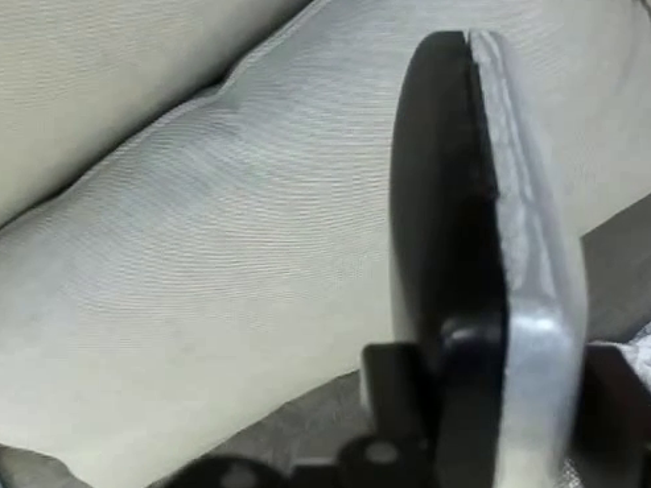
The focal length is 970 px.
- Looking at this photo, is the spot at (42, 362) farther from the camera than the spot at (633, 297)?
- no
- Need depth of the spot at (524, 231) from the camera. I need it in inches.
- It's roughly 5.8 inches from the lens.
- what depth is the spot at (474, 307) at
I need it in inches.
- It's roughly 5.5 inches from the lens.
